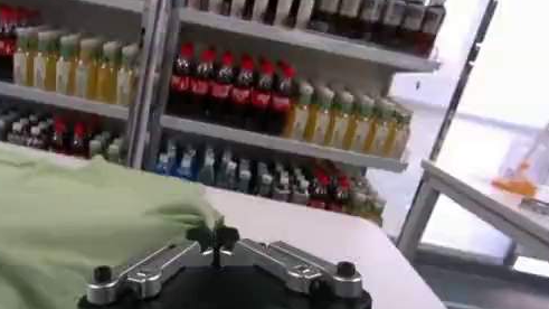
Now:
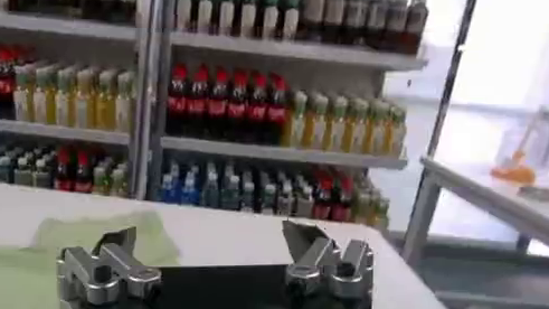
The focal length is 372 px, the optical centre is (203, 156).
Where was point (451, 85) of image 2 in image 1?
[460, 93]
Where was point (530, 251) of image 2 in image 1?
[516, 267]
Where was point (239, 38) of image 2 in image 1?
[251, 21]
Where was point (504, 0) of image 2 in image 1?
[522, 12]
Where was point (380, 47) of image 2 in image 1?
[393, 45]
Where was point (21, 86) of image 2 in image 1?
[22, 49]
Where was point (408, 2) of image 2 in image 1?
[426, 2]
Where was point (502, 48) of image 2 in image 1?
[513, 61]
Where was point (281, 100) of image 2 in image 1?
[286, 89]
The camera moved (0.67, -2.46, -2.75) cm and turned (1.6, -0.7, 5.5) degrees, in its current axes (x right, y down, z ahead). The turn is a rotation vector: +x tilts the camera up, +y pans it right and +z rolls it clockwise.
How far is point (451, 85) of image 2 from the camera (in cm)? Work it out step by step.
In image 1: (460, 93)
Lens distortion: small
With the camera's turn undone = (460, 93) rotated by (-1.6, 0.7, -5.5) degrees = (459, 79)
Shift in x = 459 - 451 = 8 px, too small to triangulate
Depth by eye: about 117.3 cm
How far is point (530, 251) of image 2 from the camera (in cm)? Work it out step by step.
In image 1: (516, 267)
Lens distortion: small
With the camera's turn undone = (516, 267) rotated by (-1.6, 0.7, -5.5) degrees = (536, 248)
Shift in x = 536 - 530 = 6 px, too small to triangulate
Depth by eye: about 210.4 cm
